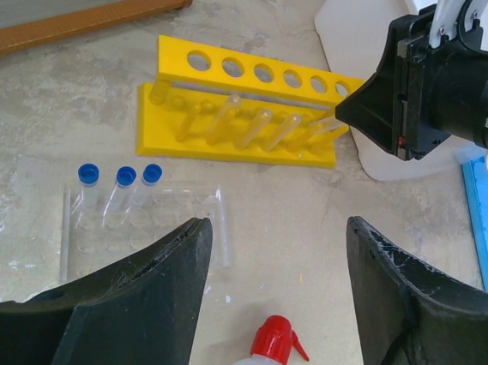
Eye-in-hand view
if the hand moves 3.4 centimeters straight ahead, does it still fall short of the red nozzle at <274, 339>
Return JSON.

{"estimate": false}

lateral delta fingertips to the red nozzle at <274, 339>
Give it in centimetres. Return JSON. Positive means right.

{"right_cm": -1.2}

